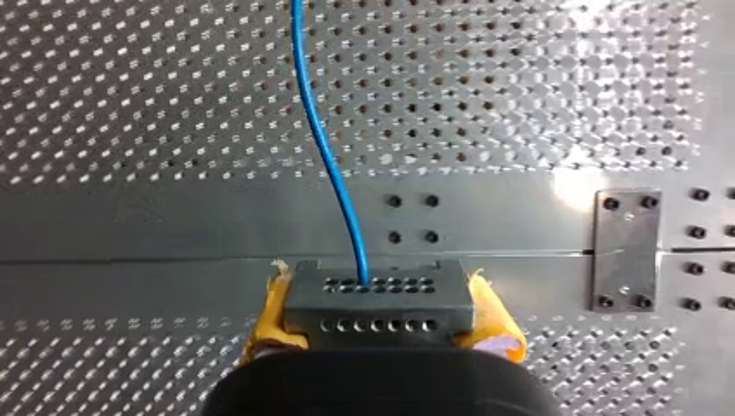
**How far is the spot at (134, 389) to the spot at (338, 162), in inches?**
10.6 inches.

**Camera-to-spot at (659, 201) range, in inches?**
16.3 inches.

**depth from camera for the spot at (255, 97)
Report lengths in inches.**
16.5 inches.

